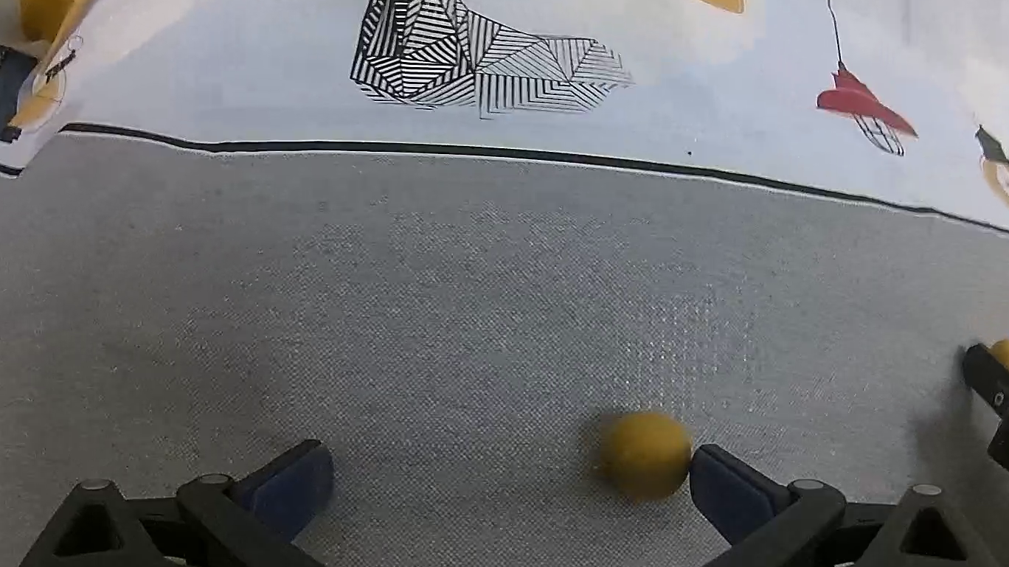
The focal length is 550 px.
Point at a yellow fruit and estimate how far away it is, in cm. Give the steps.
Pixel: (645, 454)
Endpoints: (642, 500), (647, 410)
Size in the image = sqrt((647 - 642)^2 + (500 - 410)^2) = 90 px
True size: about 2.6 cm
Distance from the camera = focal length * true size / size in the image = 550 * 2.6 / 90 = 15.9 cm
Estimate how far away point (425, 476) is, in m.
0.15
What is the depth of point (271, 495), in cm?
10.0
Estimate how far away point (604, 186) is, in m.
0.20
